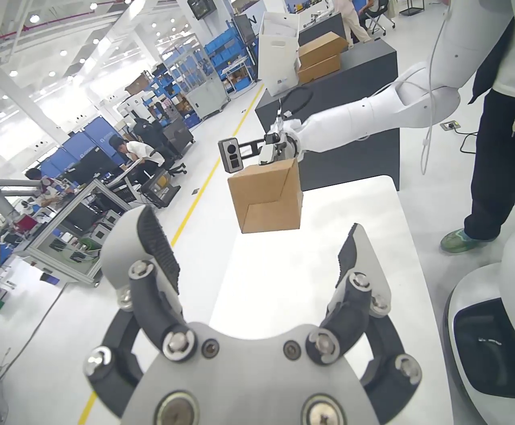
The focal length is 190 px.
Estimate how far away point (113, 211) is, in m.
2.792
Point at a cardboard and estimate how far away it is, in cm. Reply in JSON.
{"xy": [330, 65], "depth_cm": 95.0}
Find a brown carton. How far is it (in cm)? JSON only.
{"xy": [330, 44], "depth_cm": 89.1}
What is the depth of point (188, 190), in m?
3.079
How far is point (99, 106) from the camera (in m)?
6.214
